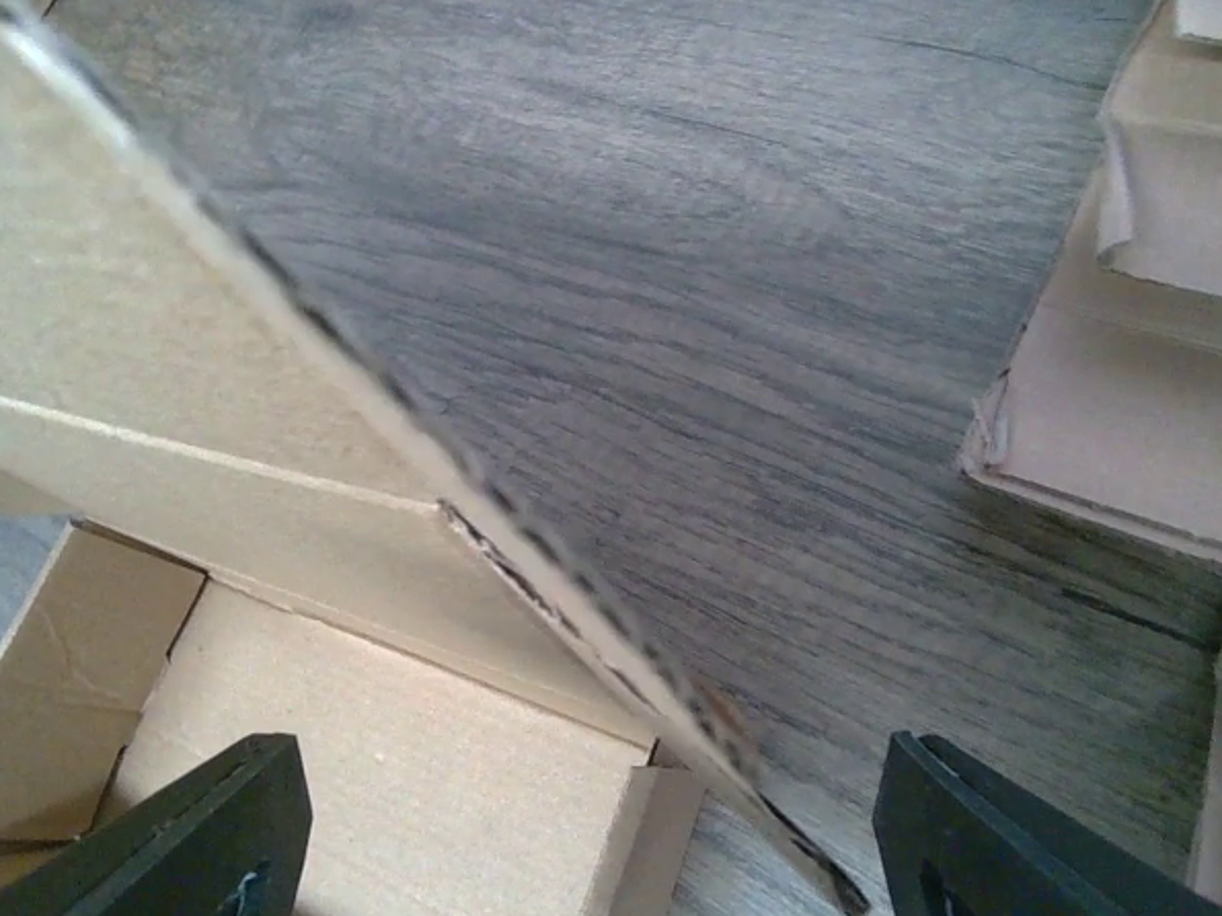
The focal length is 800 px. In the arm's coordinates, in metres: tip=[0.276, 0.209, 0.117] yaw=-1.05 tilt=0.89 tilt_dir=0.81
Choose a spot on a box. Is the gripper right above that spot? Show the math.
Box: at (1169, 216)
Going straight down, the gripper lands at: (744, 808)
Gap right in the image ≈ 0.106 m
Gap up in the image ≈ 0.117 m
Image right, in the arm's axes = (cos(yaw), sin(yaw)) = (cos(-1.05), sin(-1.05)) = (0.498, -0.867)
Image up, in the arm's axes = (-sin(yaw), cos(yaw)) = (0.867, 0.498)
Move = gap right × image right + gap up × image up = 0.106 × (0.498, -0.867) + 0.117 × (0.867, 0.498) = (0.154, -0.034) m
Goal = tip + move = (0.276, 0.209) + (0.154, -0.034) = (0.430, 0.175) m
Distance to move = √(0.154² + (-0.034)²) = 0.158 m
Lined up (within 0.02 m)? 0.158 ≥ 0.02, so no
